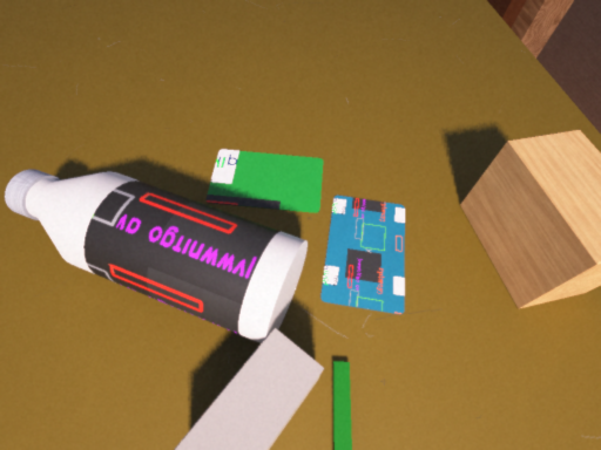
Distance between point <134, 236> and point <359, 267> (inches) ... 6
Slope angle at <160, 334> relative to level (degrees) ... 0
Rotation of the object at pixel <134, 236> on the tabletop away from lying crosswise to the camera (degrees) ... 21
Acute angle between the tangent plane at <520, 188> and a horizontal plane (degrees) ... 90
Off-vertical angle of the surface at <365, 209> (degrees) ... 90
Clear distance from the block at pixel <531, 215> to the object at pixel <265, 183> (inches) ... 4
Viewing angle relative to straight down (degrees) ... 31
